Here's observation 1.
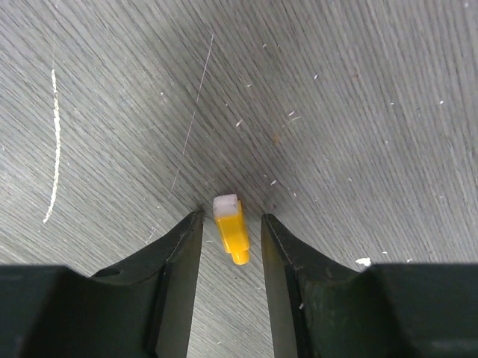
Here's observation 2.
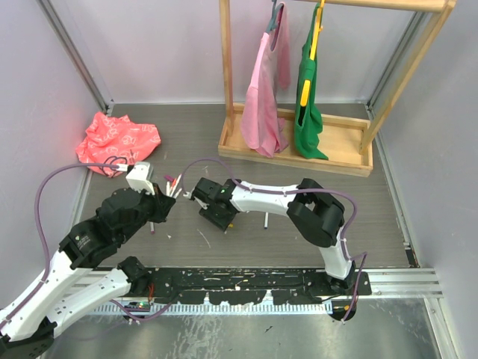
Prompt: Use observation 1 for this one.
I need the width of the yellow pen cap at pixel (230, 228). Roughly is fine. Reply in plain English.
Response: Somewhere near 12 mm.

